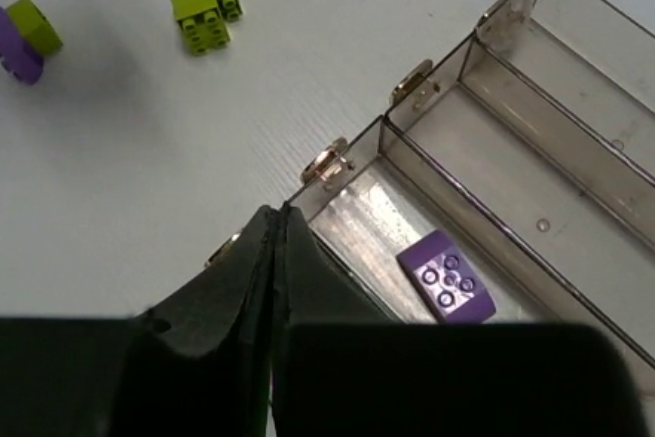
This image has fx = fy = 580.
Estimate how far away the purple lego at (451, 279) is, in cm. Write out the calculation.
Physical size ≈ 3.5 cm
Endpoints: (423, 299), (471, 267)
Size in pixels = sqrt((471 - 423)^2 + (299 - 267)^2) = 58 px
Distance = focal length * physical size / size in pixels = 580 * 3.5 / 58 = 35.0 cm
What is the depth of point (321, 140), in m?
0.414
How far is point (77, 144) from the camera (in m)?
0.429
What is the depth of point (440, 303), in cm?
34.9
